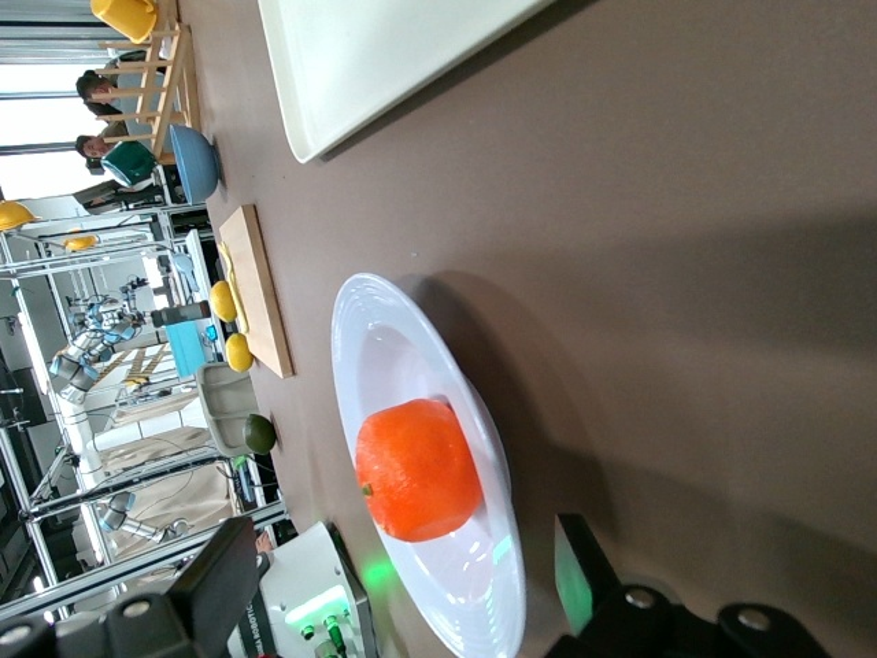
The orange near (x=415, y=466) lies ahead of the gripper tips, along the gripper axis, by 0.092 meters.
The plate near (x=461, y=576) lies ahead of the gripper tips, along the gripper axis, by 0.126 meters.
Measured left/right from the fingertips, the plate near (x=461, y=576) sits 0.023 meters right.
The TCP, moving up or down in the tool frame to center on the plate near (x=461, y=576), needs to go 0.095 meters down.
